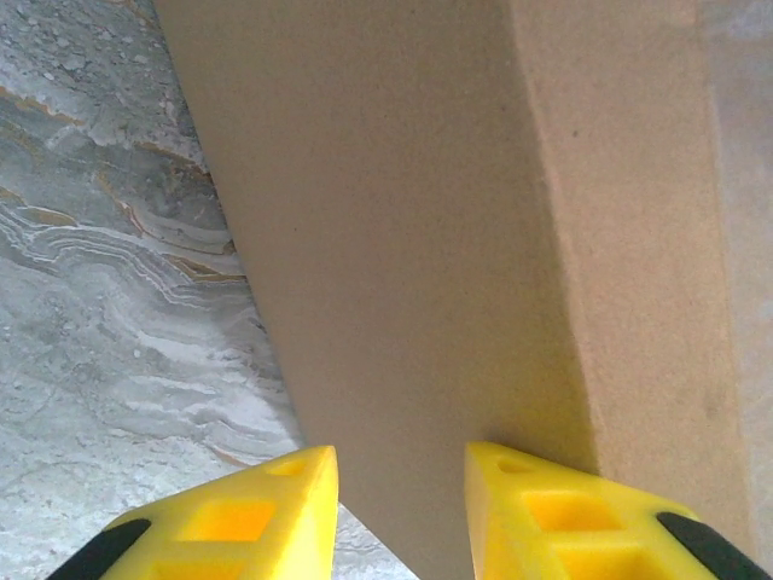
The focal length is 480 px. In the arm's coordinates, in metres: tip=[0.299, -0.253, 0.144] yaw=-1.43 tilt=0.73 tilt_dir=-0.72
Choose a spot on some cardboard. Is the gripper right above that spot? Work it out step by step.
Cardboard: at (468, 187)
Spot straight below the gripper: (228, 375)
Gap right in the image ≈ 0.000 m
Gap up in the image ≈ 0.051 m
Image right, in the arm's axes = (cos(yaw), sin(yaw)) = (cos(-1.43), sin(-1.43)) = (0.140, -0.990)
Image up, in the arm's axes = (-sin(yaw), cos(yaw)) = (0.990, 0.140)
Move = gap right · image right + gap up · image up = 0.000 · (0.140, -0.990) + 0.051 · (0.990, 0.140) = (0.050, 0.007) m
Goal = tip + move = (0.299, -0.253) + (0.050, 0.007) = (0.349, -0.246) m
Length of the move = √(0.050² + 0.007²) = 0.050 m
Lined up (within 0.02 m)? 0.050 ≥ 0.02, so no
